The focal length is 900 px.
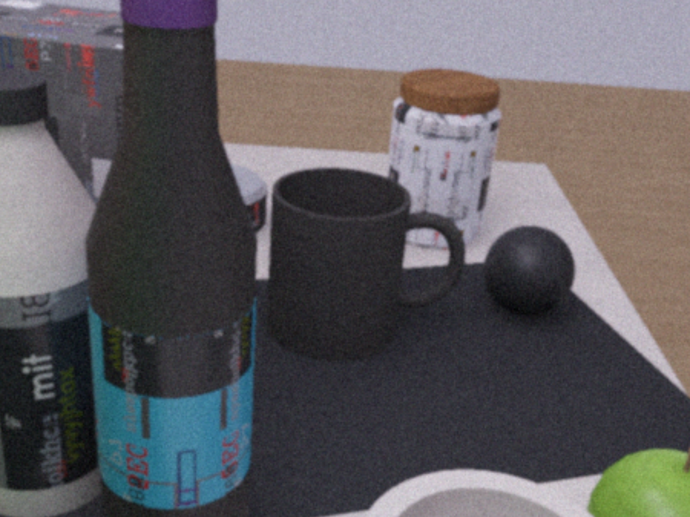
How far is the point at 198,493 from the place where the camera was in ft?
1.092

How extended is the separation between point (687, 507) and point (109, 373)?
21.9 centimetres

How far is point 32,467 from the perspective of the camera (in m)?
0.365

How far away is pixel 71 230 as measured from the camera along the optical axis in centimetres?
33.6

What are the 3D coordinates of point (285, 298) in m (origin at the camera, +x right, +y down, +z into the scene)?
(-0.033, 0.022, 0.502)

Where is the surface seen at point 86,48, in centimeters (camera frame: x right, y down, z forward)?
(-10.8, -8.7, 37.5)

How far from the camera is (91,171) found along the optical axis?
0.399 m

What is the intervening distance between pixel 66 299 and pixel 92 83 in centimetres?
9.8

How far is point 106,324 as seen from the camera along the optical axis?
0.305m

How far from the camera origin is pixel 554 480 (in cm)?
42.8

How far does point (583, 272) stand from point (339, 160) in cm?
26.2

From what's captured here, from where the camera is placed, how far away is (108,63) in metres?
0.377

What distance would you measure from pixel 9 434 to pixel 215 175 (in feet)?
0.489

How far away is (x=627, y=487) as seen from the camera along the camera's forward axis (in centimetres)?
34.9

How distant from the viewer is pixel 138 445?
1.052 feet

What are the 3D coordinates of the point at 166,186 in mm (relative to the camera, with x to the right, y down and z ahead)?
(-57, -23, 286)

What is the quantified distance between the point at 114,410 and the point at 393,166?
366mm
